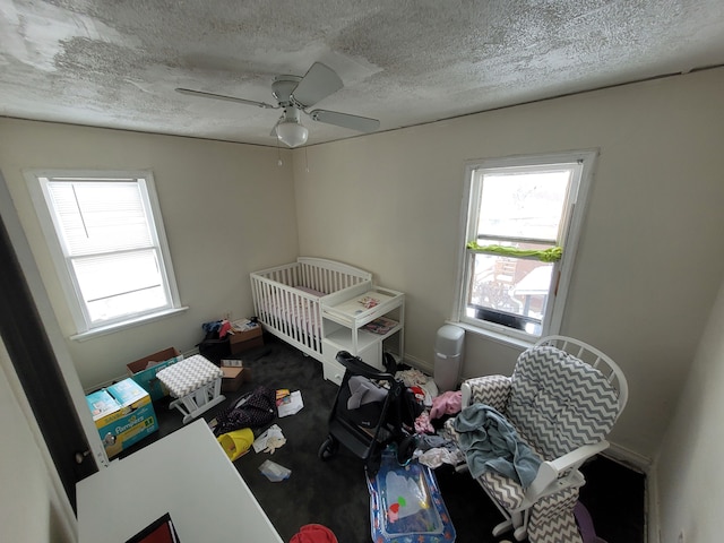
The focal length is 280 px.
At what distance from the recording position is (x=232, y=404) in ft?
7.77

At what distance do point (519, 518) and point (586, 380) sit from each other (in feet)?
2.69

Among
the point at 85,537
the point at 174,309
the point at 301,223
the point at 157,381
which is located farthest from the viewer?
the point at 301,223

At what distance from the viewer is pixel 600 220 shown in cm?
172

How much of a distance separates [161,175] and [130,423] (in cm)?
213

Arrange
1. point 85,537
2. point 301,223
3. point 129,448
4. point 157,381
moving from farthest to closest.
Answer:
point 301,223 → point 157,381 → point 129,448 → point 85,537

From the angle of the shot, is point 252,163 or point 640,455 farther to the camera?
point 252,163

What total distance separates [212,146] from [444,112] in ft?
7.70

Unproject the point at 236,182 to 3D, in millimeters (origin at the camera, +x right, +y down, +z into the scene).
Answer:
(-1419, -1008, 3133)

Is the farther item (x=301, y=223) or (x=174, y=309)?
(x=301, y=223)

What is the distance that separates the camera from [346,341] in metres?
2.59

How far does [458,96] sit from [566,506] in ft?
7.66

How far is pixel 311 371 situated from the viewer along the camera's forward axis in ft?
9.36

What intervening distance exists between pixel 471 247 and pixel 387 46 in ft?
5.22

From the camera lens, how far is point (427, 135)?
7.60ft

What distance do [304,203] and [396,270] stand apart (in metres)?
1.60

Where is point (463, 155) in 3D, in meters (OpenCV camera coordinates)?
(0.80, -0.91, 2.17)

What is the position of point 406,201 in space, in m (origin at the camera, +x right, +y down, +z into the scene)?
(0.42, -0.65, 2.57)

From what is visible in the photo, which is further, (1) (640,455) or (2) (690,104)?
(1) (640,455)

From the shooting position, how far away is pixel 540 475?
1.29 meters

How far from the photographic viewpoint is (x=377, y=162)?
2.69 meters

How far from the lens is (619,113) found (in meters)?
1.56

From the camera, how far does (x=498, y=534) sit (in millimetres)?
1495
